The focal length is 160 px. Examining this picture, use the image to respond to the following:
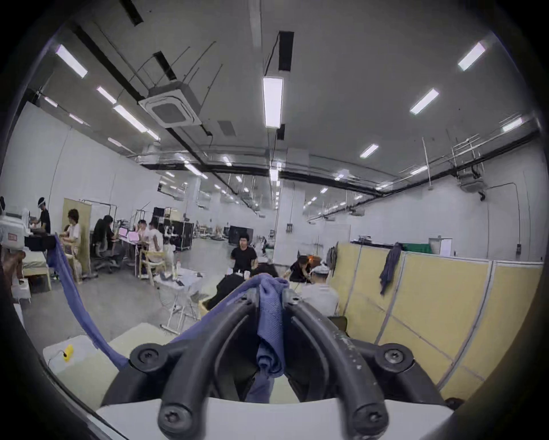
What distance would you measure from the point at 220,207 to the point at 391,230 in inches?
340.42

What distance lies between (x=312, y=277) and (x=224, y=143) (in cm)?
739.6

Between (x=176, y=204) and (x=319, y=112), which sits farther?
(x=176, y=204)

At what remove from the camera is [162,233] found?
5.303m

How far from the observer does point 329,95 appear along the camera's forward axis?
3.500 m

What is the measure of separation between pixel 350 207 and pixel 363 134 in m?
4.735

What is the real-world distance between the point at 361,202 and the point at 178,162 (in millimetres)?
9518

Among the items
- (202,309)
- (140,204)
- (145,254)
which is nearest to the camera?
(202,309)

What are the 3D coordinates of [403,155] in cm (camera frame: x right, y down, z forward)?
(545.6, -276.6, 512.8)

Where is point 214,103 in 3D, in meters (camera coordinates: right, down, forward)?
(-2.022, -3.880, 4.241)

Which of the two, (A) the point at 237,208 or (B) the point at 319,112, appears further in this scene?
(A) the point at 237,208

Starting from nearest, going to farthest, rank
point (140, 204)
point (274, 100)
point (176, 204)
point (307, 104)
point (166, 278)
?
point (166, 278) < point (274, 100) < point (307, 104) < point (140, 204) < point (176, 204)

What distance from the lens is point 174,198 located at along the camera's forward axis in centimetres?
712.5

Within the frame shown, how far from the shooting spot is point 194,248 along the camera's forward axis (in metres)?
7.213

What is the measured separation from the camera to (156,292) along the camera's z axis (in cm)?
226.8

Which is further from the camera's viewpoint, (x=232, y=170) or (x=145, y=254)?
(x=232, y=170)

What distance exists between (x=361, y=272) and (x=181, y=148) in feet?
28.525

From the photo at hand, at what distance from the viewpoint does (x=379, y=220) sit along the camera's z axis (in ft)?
24.922

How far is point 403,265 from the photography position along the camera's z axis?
126.8cm

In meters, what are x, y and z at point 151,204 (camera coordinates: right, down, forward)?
(-5.004, -0.641, 5.330)

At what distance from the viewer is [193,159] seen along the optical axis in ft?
21.058

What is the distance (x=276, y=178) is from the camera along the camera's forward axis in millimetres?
5777

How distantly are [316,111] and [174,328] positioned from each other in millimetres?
6169
